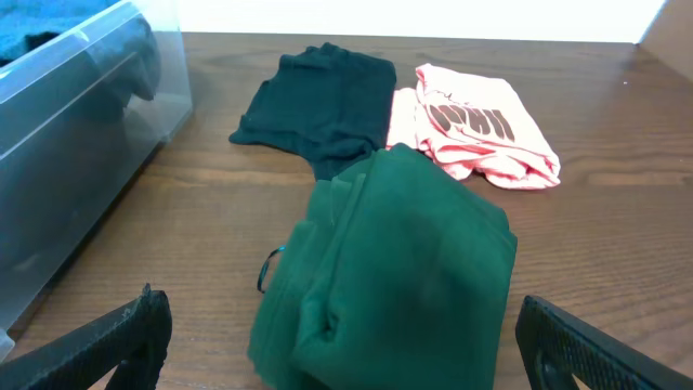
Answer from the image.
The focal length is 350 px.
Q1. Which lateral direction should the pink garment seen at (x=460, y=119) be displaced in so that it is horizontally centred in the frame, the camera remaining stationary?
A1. Left.

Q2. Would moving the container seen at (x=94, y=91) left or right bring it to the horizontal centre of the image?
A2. Right.

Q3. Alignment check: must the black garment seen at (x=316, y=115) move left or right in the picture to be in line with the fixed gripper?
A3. Right.

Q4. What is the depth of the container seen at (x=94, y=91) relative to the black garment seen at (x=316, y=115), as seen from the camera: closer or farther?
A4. Closer.

